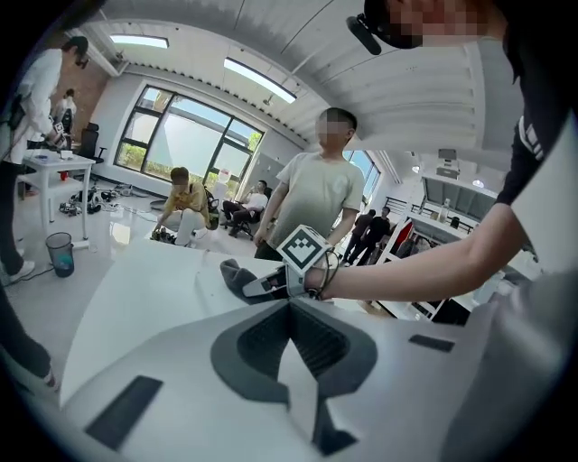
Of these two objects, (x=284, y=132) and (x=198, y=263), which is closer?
(x=198, y=263)

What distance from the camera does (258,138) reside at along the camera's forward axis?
324.9 centimetres

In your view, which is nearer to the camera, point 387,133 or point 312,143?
point 387,133

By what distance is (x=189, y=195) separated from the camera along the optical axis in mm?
1346

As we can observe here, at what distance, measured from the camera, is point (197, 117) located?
2354 millimetres

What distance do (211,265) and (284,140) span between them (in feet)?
12.880

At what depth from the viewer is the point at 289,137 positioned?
3252mm

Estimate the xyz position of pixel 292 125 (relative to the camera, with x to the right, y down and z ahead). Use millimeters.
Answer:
(102, -2736, 3011)

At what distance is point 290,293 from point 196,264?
0.981 ft

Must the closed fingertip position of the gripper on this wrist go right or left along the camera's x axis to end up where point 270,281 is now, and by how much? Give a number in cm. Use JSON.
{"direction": "left", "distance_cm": 4.2}

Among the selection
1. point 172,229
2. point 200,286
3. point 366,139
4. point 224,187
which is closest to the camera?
point 200,286

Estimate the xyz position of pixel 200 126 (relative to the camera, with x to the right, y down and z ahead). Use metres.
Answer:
(-2.126, -2.556, 2.495)

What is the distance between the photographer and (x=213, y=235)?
2.227 m

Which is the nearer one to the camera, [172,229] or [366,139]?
[172,229]

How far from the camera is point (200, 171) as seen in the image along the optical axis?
9.584 ft

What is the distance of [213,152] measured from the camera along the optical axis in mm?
2889

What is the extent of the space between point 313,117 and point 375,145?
1.400 meters

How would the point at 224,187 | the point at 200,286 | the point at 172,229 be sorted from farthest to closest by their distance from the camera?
1. the point at 224,187
2. the point at 172,229
3. the point at 200,286

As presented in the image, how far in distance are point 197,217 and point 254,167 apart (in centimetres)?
193.7

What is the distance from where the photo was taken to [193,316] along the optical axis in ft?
0.701

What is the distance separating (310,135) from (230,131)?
6.813ft

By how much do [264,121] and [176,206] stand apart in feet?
9.623

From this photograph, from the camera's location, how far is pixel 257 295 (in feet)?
0.848

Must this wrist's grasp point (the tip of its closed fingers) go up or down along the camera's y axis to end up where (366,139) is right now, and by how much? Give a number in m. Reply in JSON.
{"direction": "up", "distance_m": 1.751}

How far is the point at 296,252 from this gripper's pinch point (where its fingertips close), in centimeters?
12.2

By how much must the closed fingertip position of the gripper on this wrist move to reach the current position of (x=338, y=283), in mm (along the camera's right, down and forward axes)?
(83, 43, 122)

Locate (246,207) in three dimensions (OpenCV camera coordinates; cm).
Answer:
(-81.8, -45.3, 256.0)
